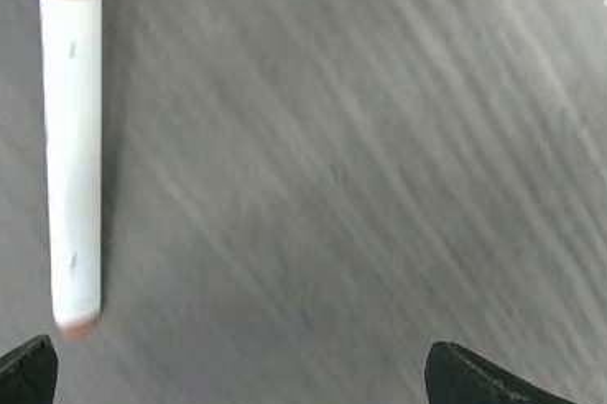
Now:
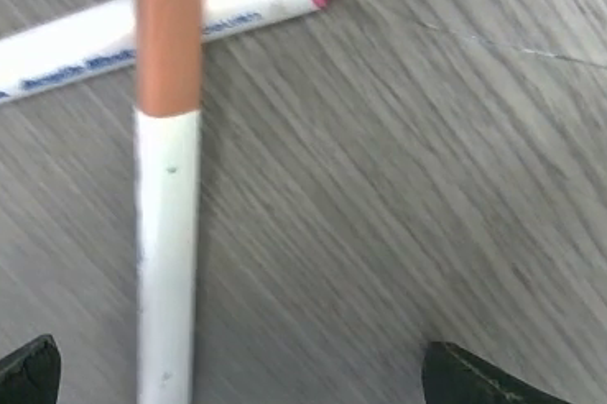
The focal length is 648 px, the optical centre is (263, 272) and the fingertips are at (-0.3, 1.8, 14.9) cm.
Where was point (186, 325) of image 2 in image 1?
[94, 209]
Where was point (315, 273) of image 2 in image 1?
[217, 171]
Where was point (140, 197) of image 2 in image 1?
[44, 79]
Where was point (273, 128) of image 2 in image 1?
[179, 25]
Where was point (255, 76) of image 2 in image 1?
out of view
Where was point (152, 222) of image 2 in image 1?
[56, 103]
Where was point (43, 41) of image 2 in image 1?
out of view
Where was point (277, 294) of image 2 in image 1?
[182, 189]
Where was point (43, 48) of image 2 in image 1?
out of view
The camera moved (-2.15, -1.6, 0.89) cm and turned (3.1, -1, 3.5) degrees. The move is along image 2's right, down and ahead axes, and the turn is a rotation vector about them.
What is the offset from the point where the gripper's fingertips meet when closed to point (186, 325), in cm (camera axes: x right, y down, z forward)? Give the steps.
In image 1: (94, 209)
Lens distortion: small
With the camera's turn undone = (94, 209) rotated by (-3.1, 1, -3.5) degrees = (104, 254)
Parallax in x = 104 - 186 = -82 px
Pixels from centre = 104 - 263 = -159 px
Depth = (focal length * move right - pixels from centre * move ahead) / parallax = (648 * (-2.15) - (-159) * 0.89) / (-82) = (-1393.2 - (-141.51)) / (-82) = -1251.69 / (-82) = 15.3 cm
Right of the camera = (x - centre x) * depth / focal length = (186 - 263) * 15.3 / 648 = -1.8 cm
Down from the camera = (y - centre y) * depth / focal length = (325 - 272) * 15.3 / 648 = 1.3 cm
Offset = (right, down, depth) - fingertips = (-1.8, 1.3, 15.3) - (-0.3, 1.8, 14.9) = (-1.5, -0.5, 0.4) cm
Between the fingers? maybe
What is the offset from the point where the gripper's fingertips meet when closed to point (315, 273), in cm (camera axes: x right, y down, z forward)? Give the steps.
In image 1: (217, 171)
Lens distortion: small
With the camera's turn undone = (217, 171) rotated by (-3.1, 1, -3.5) degrees = (224, 209)
Parallax in x = 224 - 315 = -91 px
Pixels from centre = 224 - 263 = -39 px
Depth = (focal length * move right - pixels from centre * move ahead) / parallax = (648 * (-2.15) - (-39) * 0.89) / (-91) = (-1393.2 - (-34.71)) / (-91) = -1358.49 / (-91) = 14.9 cm
Right of the camera = (x - centre x) * depth / focal length = (315 - 263) * 14.9 / 648 = 1.2 cm
Down from the camera = (y - centre y) * depth / focal length = (273 - 272) * 14.9 / 648 = 0.0 cm
Offset = (right, down, depth) - fingertips = (1.2, 0.0, 14.9) - (-0.3, 1.8, 14.9) = (1.5, -1.8, 0.0) cm
Between the fingers? maybe
